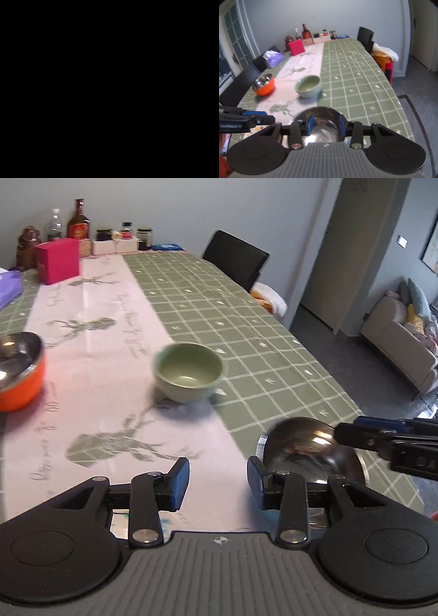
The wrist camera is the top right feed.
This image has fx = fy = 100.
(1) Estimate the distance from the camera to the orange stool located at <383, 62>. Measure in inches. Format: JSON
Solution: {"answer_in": 34.2}
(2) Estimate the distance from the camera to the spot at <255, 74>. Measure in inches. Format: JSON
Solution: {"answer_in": 26.5}
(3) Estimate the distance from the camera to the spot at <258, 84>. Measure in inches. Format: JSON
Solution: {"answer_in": 17.8}
